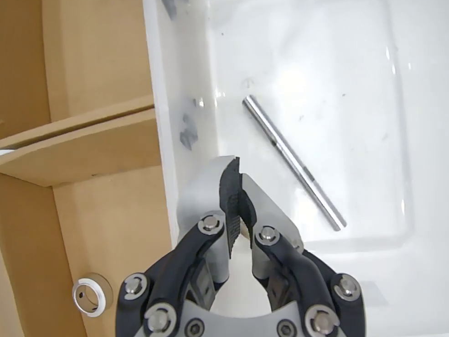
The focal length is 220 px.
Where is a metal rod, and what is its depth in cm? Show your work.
Position in the image: (293, 162)
Endpoints: (247, 96), (342, 228)
Size in the image = √((342 - 247)² + (228 - 96)²) = 163 px
True size ≈ 15.7 cm
Distance = focal length · true size / size in the image = 220 · 15.7 / 163 = 21.2 cm
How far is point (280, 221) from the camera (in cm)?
9.6
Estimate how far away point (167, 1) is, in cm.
15.1
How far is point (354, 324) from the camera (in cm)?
6.2
